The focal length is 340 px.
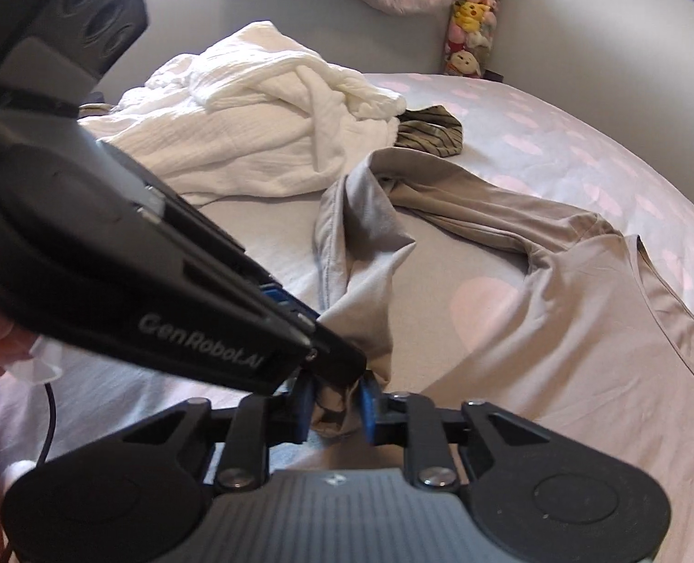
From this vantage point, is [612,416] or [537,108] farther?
[537,108]

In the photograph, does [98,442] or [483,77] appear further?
[483,77]

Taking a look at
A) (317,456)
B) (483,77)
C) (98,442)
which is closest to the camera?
(98,442)

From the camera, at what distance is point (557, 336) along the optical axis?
0.20m

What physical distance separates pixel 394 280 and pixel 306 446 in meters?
0.12

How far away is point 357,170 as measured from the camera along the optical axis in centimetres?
22.8

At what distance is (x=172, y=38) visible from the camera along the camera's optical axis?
0.91 meters

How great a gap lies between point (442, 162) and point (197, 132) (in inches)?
8.66

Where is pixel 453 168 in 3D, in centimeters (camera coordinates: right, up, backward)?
(10.1, 10.8, -30.4)

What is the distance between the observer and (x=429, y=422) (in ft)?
0.26

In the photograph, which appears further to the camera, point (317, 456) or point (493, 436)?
point (317, 456)

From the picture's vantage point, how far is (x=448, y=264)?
0.808ft

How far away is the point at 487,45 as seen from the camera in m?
1.52

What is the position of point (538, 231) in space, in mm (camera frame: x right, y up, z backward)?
(181, 49, -287)

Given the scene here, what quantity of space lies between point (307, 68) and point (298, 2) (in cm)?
122.2

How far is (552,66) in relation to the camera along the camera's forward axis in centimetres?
134.9

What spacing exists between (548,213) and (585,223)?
43mm

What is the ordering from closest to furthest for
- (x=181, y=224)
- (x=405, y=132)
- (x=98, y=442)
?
(x=98, y=442) < (x=181, y=224) < (x=405, y=132)

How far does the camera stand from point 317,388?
4.80 inches

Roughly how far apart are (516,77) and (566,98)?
1.099ft

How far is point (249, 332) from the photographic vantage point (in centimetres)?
7.3

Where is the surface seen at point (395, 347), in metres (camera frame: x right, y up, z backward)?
(0.028, -0.037, -0.192)

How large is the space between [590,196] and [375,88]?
317mm
